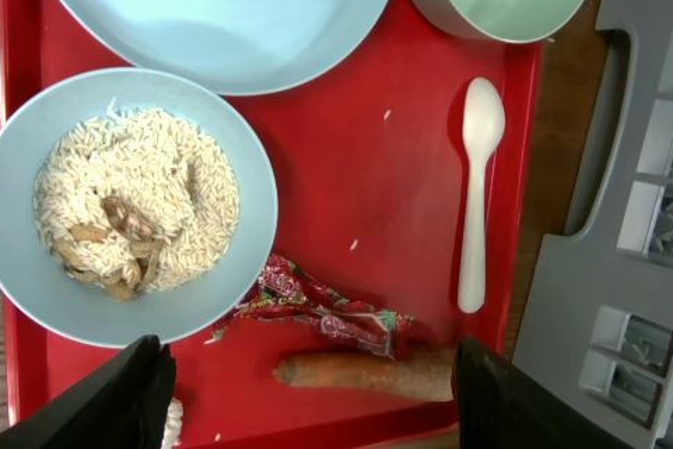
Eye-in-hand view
The gripper needs to line up with the small pale blue-white bowl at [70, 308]; what side-to-side move does that take? I need it in m. Round it.
0.11 meters left.
The gripper needs to line up with the white spoon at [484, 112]; what side-to-side move does that take? I need it in m. Round it.
0.11 meters right.
Which direction, left or right, aligns the end effector with the candy wrapper?
Left.
